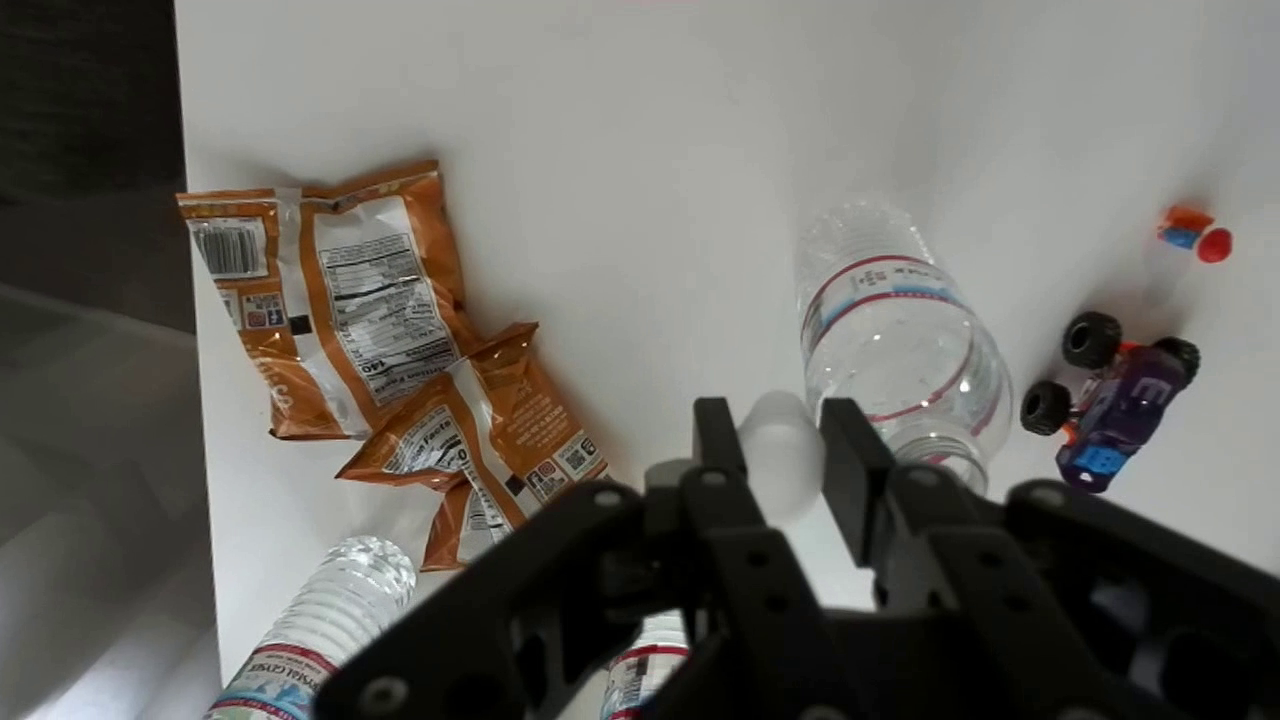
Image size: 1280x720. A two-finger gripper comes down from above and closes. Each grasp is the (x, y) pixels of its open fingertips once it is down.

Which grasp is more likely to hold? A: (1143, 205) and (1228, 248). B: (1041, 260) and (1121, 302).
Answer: A

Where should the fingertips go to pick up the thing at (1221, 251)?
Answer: [[1151, 263], [1220, 190]]

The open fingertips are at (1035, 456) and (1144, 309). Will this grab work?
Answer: Yes

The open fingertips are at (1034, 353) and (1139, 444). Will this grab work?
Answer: Yes

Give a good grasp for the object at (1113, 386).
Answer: [[1050, 459], [1166, 321]]

